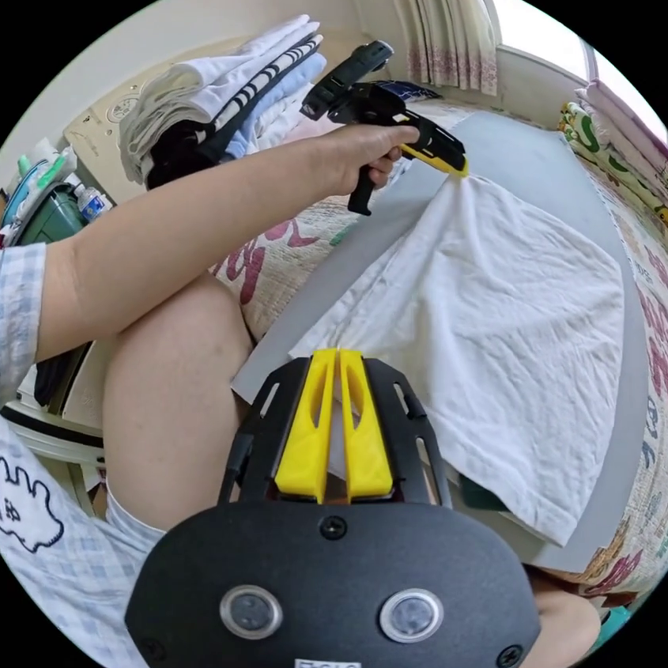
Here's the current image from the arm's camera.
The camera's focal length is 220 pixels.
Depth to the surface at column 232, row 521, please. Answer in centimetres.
4.0 cm.
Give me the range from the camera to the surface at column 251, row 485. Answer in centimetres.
5.4 cm.
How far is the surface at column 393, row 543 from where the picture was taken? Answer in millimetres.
36 mm.
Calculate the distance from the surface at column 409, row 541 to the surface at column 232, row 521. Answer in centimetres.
4.4 cm.
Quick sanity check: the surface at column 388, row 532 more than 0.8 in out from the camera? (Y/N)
Y.
